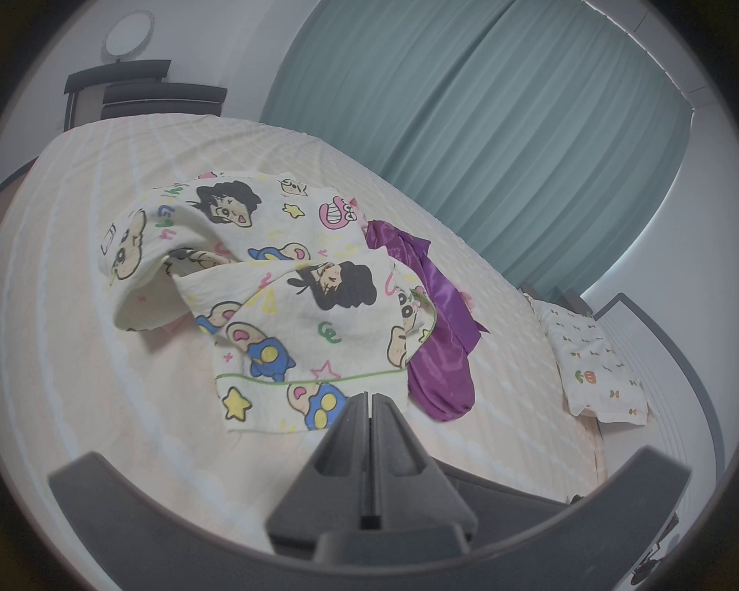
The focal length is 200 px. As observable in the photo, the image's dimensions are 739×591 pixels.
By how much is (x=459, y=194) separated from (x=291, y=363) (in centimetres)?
138.0

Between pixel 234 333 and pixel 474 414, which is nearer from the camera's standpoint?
pixel 234 333

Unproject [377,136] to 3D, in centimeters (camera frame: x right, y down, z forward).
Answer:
(6.3, -111.3, 116.8)

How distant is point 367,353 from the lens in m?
0.160

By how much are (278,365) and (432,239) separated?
62.3cm

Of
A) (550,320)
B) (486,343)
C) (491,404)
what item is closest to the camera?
(491,404)

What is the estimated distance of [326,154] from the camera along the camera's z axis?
0.795 m

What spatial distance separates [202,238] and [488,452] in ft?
1.151

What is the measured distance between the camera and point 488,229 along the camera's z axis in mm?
1149

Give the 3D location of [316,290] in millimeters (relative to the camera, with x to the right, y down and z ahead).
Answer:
(-37, -4, 137)

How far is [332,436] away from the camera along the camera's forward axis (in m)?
0.062

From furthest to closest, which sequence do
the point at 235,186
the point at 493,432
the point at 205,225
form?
the point at 493,432 > the point at 235,186 > the point at 205,225

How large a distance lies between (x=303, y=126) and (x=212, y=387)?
6.457 feet

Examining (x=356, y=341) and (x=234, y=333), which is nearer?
(x=234, y=333)

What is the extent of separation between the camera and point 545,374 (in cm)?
40.6

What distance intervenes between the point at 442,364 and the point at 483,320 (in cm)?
28.7

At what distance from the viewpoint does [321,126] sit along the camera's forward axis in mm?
1268

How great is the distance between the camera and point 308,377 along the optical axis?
0.150m

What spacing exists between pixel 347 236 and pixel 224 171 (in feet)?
1.054

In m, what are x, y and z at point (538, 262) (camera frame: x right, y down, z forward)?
(1.133, -0.220, 1.074)

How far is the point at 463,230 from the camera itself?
48.22 inches

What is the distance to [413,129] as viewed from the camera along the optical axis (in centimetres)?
107.6

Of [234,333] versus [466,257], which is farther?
[466,257]
